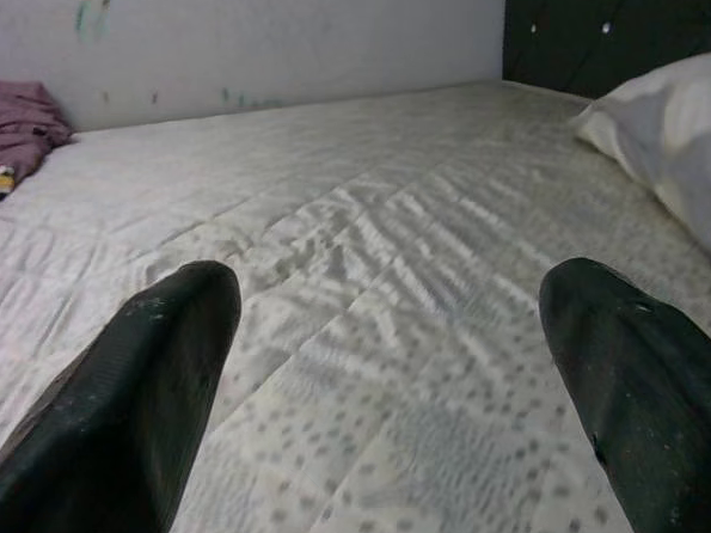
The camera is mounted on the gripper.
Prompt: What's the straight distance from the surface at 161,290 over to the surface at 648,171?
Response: About 65.6 cm, straight-line.

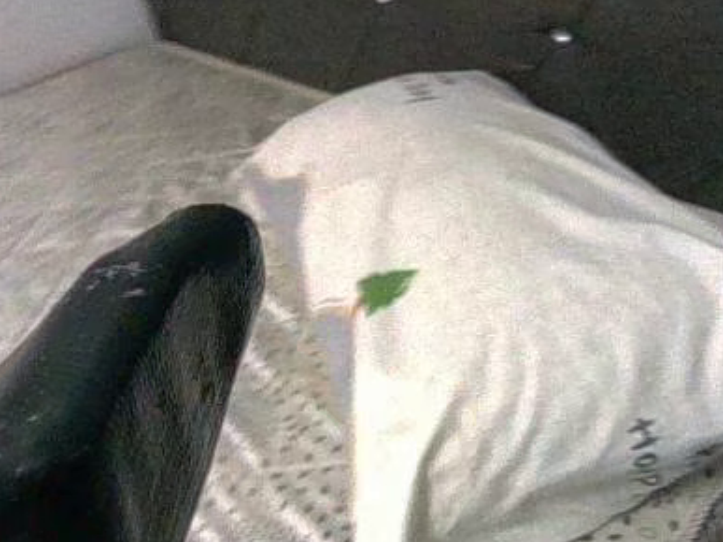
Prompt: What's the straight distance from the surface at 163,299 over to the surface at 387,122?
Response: About 64.3 cm, straight-line.

